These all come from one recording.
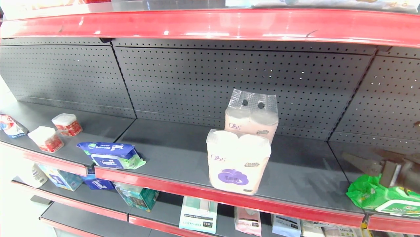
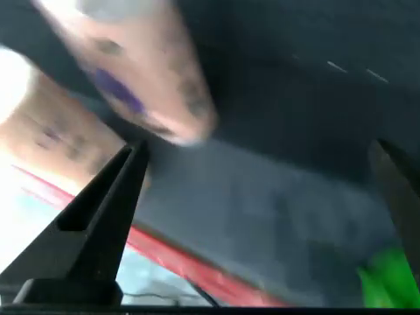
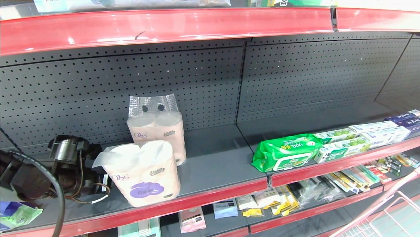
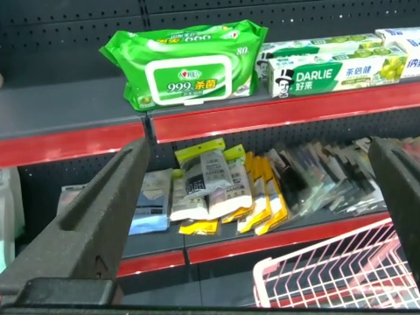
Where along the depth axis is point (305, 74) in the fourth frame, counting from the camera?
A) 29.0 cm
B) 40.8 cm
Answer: B
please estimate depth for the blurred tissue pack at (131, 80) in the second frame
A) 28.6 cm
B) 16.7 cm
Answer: A
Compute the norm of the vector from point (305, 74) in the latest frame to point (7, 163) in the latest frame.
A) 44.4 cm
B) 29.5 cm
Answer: A
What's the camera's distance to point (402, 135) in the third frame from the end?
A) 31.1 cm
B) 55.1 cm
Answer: A
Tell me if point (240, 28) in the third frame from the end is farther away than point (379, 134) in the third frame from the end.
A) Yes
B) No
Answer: A
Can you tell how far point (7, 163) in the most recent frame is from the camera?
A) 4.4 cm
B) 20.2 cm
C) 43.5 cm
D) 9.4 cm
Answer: C
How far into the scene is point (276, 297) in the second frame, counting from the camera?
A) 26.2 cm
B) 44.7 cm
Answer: A
